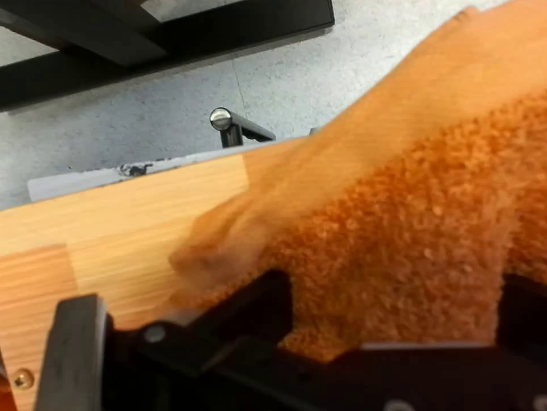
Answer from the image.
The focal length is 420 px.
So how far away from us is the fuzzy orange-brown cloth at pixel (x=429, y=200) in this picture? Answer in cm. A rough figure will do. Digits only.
11
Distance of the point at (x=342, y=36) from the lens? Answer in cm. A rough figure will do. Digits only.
71
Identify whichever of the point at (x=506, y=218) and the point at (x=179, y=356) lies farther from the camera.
point at (x=506, y=218)
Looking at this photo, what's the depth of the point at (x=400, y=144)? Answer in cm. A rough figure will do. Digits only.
12
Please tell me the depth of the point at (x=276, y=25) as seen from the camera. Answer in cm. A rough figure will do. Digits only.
68
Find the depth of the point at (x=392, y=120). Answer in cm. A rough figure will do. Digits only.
12
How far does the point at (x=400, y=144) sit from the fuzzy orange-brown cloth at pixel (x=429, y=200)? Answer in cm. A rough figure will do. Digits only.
2
